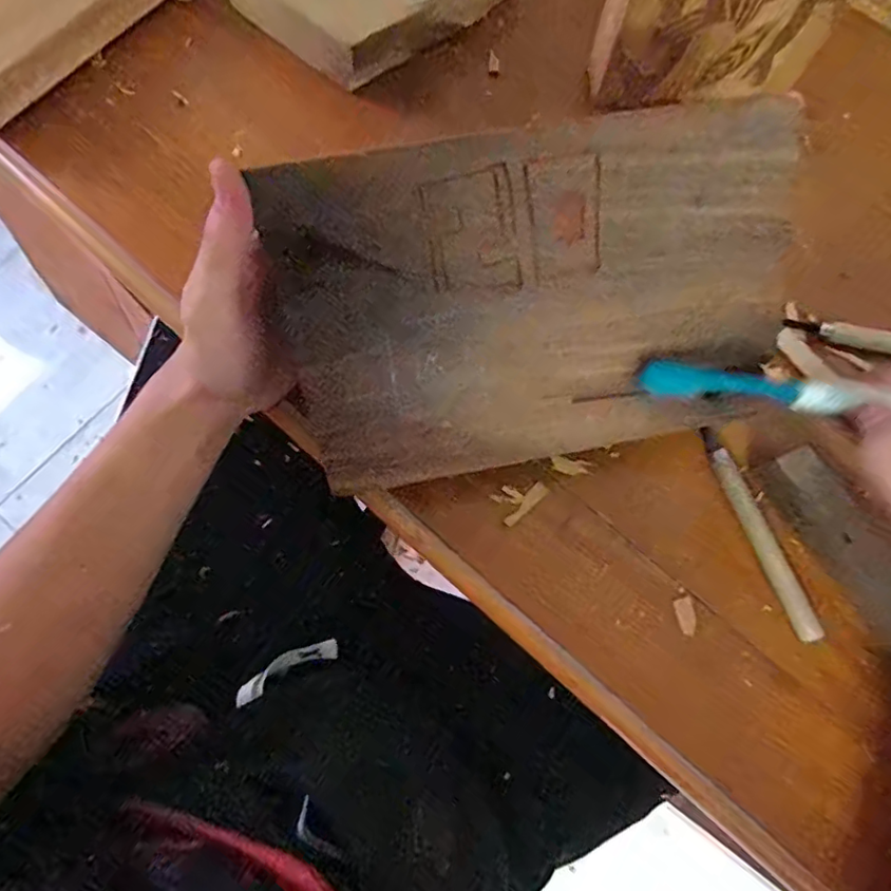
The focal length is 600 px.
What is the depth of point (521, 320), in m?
0.257
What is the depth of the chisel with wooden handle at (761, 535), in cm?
31.6
